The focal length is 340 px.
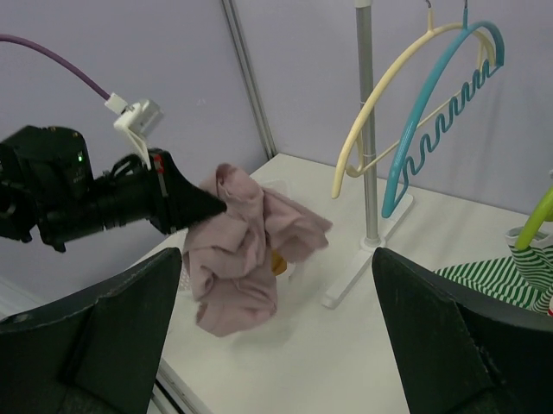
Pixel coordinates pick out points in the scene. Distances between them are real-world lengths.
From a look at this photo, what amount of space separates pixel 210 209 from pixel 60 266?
0.606 meters

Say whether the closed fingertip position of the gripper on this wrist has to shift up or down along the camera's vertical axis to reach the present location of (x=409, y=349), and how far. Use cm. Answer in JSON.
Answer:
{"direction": "down", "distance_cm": 2.5}

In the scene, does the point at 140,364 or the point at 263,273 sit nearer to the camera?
the point at 140,364

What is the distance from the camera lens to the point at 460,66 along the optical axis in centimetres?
64.0

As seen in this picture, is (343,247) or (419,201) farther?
(419,201)

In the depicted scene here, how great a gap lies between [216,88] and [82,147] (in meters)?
0.722

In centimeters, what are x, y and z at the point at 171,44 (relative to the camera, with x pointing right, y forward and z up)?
(-27.5, 85.3, 42.3)

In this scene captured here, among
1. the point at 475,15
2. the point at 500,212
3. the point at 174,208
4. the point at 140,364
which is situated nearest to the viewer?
the point at 140,364

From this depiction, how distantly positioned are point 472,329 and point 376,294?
62.5cm

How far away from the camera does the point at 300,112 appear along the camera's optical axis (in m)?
1.008

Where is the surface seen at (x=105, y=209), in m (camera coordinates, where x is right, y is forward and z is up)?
(-0.189, 0.365, 0.002)

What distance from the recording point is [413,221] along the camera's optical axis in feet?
2.604

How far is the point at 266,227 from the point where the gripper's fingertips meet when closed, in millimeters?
322

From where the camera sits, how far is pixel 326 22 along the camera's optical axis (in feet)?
2.532

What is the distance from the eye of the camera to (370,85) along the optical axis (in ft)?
1.672

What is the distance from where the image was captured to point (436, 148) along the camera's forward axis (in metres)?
0.782

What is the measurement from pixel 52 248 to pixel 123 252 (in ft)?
0.570

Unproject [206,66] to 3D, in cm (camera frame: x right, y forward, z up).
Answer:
(-20.7, 94.2, 40.3)

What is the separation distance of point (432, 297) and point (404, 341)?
28 millimetres

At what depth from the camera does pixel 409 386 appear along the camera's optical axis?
0.109 meters

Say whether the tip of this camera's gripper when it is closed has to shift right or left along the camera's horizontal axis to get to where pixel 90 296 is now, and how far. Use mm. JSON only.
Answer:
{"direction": "left", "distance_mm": 49}

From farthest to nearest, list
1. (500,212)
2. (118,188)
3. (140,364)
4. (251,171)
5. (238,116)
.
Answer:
(251,171) > (238,116) > (500,212) > (118,188) > (140,364)

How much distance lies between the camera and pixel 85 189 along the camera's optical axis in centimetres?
34.5

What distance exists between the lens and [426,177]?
2.790ft

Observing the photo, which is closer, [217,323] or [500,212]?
[217,323]

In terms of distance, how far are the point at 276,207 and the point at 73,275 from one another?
2.193 feet

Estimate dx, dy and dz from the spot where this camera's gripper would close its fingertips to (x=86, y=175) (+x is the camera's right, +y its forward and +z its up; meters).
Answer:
(-0.194, 0.192, 0.055)
